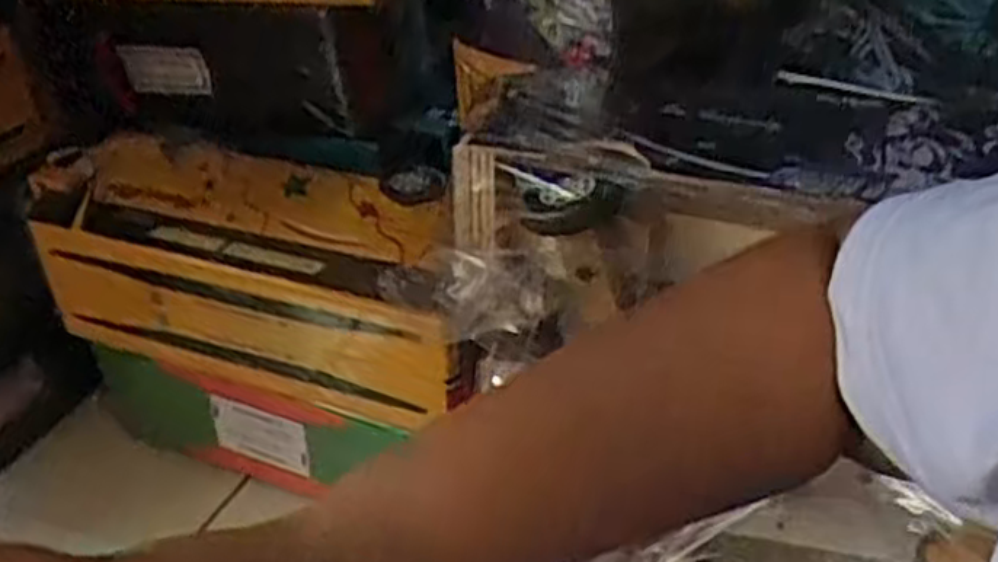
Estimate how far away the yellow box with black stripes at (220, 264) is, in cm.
74.1
